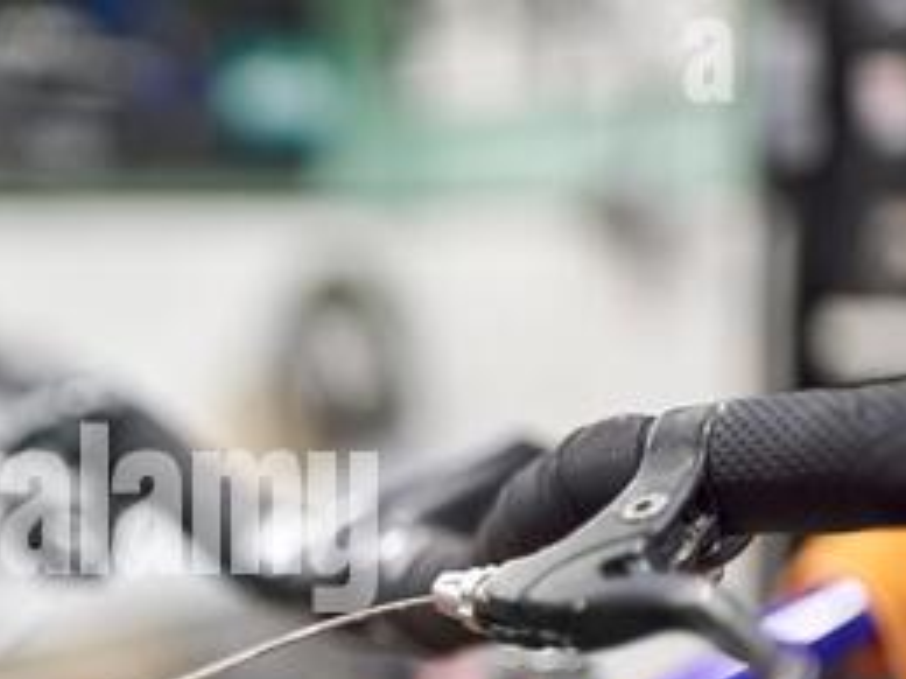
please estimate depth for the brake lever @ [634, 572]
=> 69.9 cm
